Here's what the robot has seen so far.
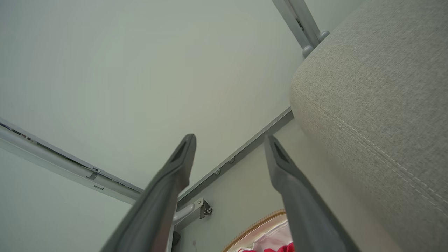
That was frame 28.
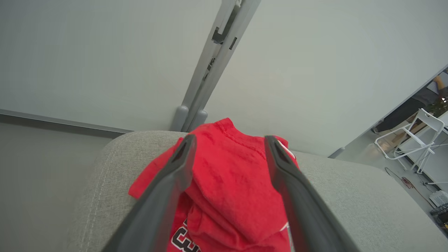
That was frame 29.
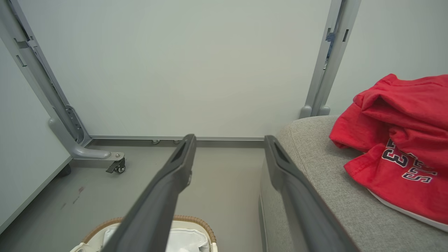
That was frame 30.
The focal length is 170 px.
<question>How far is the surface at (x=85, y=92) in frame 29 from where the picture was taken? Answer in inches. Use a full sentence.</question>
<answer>The surface at (x=85, y=92) in frame 29 has a depth from the camera of 18.6 in.</answer>
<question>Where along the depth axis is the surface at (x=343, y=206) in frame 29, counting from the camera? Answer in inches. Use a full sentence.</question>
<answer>The picture puts the surface at (x=343, y=206) in frame 29 at a depth of 14.3 in.</answer>
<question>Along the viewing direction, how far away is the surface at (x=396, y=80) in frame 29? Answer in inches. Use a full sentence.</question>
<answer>The camera sees the surface at (x=396, y=80) in frame 29 at a depth of 28.1 in.</answer>
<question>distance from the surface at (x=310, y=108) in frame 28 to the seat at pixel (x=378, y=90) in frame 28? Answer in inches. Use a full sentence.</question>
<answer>The surface at (x=310, y=108) in frame 28 and the seat at pixel (x=378, y=90) in frame 28 sit about 4.4 in from each other.</answer>
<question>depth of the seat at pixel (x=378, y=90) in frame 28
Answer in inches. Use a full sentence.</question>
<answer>The camera sees the seat at pixel (x=378, y=90) in frame 28 at a depth of 8.0 in.</answer>
